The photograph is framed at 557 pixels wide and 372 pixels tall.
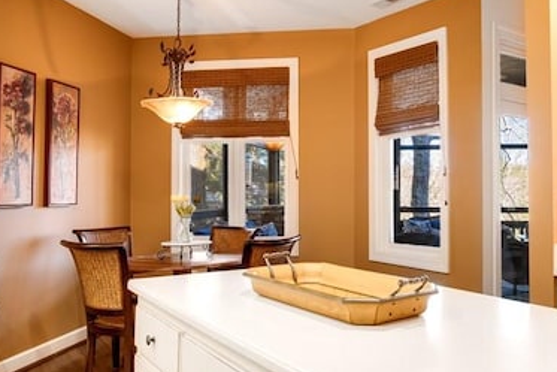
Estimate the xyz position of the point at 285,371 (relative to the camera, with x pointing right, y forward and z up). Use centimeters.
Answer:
(2, 90, -34)

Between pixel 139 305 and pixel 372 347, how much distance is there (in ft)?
3.42

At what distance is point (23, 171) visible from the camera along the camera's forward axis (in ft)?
12.4

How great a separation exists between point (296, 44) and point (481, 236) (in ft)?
7.96

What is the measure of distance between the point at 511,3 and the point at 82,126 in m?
3.51

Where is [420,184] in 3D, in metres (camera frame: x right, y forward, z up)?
(1.17, 4.03, 0.01)

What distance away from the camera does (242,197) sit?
4.87 metres

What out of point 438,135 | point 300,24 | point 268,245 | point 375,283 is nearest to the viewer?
point 375,283

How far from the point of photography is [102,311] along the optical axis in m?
3.25

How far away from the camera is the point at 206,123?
4.77 metres

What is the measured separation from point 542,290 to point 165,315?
66.1 inches

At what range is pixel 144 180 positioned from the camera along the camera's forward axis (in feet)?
16.2

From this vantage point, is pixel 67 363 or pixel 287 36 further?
pixel 287 36

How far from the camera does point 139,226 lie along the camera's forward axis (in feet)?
16.2

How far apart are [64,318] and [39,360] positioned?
0.41 meters

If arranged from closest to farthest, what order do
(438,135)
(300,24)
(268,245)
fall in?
(268,245) → (438,135) → (300,24)

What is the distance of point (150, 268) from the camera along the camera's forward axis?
3.25 metres

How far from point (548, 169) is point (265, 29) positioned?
311cm

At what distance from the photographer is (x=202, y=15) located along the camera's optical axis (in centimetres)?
435

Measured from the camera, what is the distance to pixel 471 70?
138 inches

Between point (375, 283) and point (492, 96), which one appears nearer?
point (375, 283)

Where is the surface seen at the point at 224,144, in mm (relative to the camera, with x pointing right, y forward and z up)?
(-497, 4927, 395)
